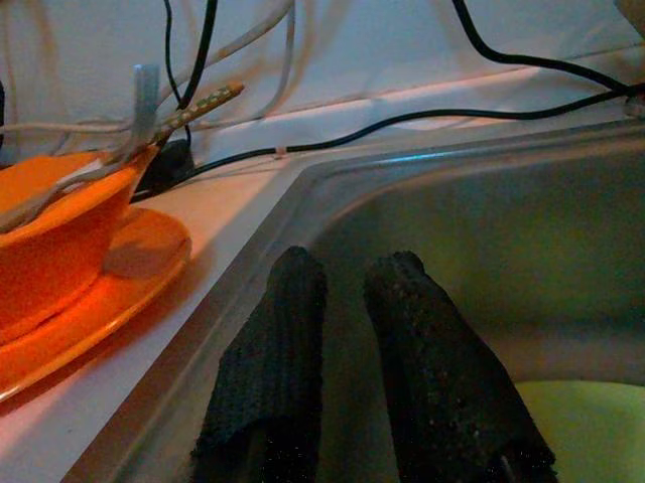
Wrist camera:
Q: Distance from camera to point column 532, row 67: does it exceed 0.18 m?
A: Yes.
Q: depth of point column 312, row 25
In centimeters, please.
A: It's roughly 33 cm from the lens.
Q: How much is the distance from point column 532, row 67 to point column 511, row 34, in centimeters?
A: I'd say 3 cm.
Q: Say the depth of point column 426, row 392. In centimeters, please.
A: Around 6 cm.
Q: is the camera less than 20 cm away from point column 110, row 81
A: No.
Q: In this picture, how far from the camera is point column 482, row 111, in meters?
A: Depth: 0.33 m.
